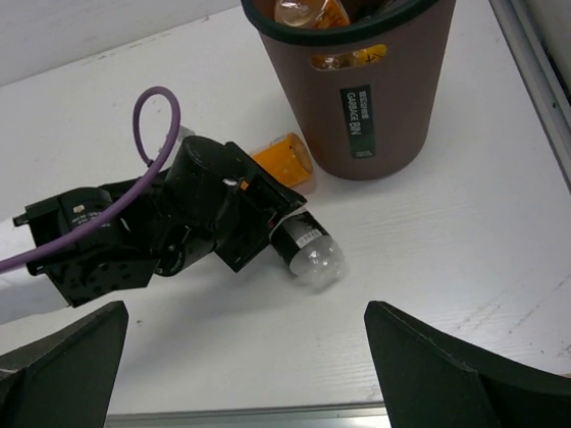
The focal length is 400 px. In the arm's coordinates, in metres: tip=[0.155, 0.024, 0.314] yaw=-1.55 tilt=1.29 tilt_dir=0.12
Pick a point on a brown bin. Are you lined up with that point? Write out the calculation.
Brown bin: pixel (398, 111)
Where the gripper would land, going straight down: (346, 387)
Gap right in the picture ~ 0.092 m
Gap up in the picture ~ 0.248 m
Picture right, in the arm's axes = (cos(yaw), sin(yaw)) = (cos(-1.55), sin(-1.55)) = (0.021, -1.000)
Picture up, in the arm's axes = (-sin(yaw), cos(yaw)) = (1.000, 0.021)
Move = gap right * picture right + gap up * picture up = 0.092 * (0.021, -1.000) + 0.248 * (1.000, 0.021) = (0.250, -0.087) m
Target = tip + move = (0.155, 0.024) + (0.250, -0.087) = (0.405, -0.063) m
Length of the move = sqrt(0.250**2 + (-0.087)**2) = 0.265 m
Lined up (within 0.02 m)? 0.265 >= 0.02, so no
